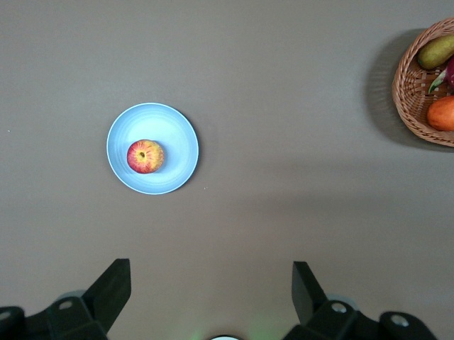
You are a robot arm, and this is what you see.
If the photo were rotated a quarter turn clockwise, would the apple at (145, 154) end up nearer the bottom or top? Top
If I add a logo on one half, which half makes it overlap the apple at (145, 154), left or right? Left
